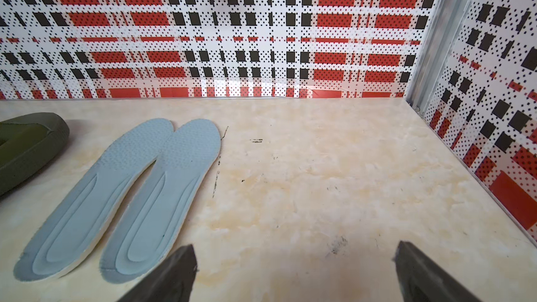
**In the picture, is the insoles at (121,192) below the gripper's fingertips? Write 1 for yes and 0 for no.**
0

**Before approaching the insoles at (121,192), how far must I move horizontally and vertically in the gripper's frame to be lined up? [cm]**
21.5 centimeters left, 7.9 centimeters down

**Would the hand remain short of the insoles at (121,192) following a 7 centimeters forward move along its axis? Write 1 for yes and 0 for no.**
1

